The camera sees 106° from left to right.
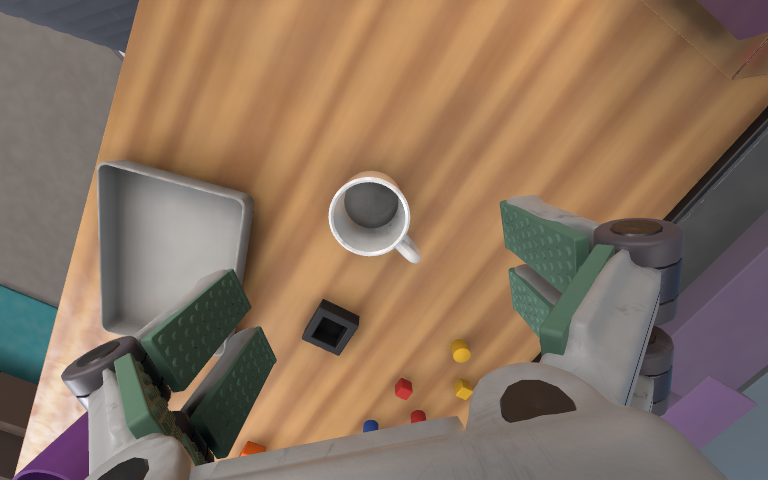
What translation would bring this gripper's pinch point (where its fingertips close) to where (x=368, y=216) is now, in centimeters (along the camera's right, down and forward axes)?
(-1.4, -4.7, 19.1)

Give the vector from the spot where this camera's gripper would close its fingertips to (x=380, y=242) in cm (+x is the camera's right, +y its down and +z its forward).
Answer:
(0.0, -1.9, 15.1)

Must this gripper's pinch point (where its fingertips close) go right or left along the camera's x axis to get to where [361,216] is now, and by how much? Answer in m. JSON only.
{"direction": "left", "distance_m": 0.022}

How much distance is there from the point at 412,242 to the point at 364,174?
8.9 centimetres

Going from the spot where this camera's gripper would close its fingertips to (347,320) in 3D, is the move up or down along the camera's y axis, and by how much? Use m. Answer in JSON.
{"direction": "down", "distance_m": 0.074}

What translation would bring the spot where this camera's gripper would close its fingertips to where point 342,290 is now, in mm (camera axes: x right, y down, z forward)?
(-47, 40, 227)

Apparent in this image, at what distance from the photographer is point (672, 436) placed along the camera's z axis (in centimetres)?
2.7

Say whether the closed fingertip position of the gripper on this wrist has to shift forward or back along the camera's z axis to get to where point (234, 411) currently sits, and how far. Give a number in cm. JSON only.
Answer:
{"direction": "back", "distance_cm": 2.3}

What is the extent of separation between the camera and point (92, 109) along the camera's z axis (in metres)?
1.089

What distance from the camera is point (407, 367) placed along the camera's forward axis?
394mm

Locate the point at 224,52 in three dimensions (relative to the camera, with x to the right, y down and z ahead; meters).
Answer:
(-0.148, -0.174, 0.270)

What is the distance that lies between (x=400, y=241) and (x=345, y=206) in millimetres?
88

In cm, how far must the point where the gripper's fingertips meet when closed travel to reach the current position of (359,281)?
22.7

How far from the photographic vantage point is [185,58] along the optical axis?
0.272m

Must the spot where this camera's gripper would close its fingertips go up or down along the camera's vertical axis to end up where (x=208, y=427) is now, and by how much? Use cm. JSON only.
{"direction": "down", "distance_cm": 3.9}

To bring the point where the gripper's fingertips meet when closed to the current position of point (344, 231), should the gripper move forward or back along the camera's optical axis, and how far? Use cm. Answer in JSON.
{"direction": "forward", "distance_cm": 14.8}

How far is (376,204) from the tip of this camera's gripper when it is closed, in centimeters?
19.6

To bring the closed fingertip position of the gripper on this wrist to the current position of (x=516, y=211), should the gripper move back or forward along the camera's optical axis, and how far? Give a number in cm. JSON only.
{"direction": "back", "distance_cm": 2.6}

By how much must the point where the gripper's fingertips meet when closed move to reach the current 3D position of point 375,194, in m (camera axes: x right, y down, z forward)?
(-0.006, -0.069, 0.183)

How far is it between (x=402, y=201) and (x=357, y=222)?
3.46 inches
